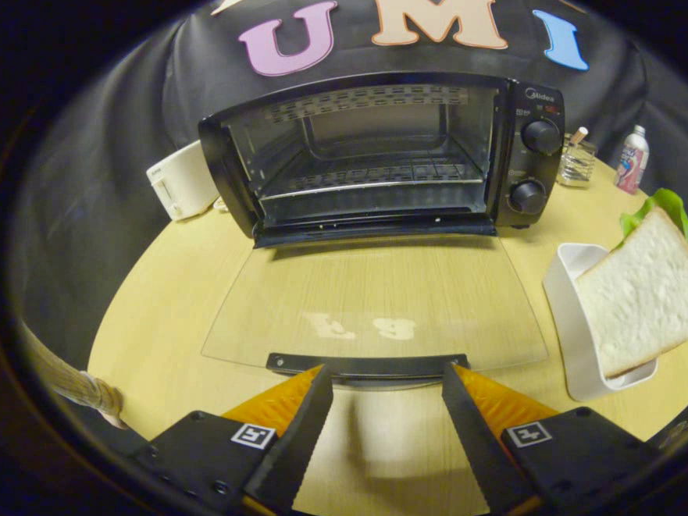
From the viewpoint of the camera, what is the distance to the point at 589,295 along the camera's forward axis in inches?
5.55

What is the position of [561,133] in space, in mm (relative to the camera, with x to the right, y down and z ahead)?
(182, -137, 138)

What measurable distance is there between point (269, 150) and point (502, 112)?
24.5cm

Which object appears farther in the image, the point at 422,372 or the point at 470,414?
the point at 422,372

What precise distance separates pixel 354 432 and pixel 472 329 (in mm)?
134

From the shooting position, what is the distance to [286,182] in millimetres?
303

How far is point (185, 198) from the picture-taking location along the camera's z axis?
438mm

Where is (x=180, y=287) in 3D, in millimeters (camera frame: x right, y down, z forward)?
(-244, 44, 319)

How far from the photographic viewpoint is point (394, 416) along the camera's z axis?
0.480 feet

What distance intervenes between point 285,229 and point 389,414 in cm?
22.7

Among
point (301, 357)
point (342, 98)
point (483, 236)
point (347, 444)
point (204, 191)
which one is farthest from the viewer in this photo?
point (204, 191)

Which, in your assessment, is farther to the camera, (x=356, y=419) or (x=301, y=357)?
(x=301, y=357)

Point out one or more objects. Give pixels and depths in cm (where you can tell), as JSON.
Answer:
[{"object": "toaster oven", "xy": [381, 156]}, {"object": "sandwich", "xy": [647, 293]}, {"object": "white dish", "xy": [576, 348], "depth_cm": 11.6}]

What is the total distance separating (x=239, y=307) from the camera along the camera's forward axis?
26.2cm

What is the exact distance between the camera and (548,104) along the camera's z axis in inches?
4.87

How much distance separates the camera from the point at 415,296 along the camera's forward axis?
0.222m

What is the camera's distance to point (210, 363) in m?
0.215

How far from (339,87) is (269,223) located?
0.180m
